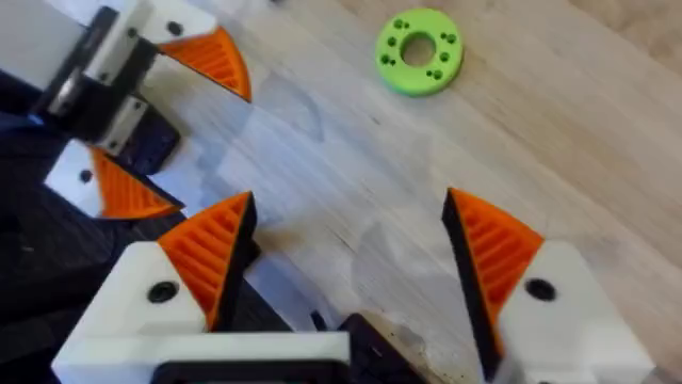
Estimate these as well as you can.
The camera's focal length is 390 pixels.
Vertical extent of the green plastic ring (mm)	21
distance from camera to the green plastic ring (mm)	398
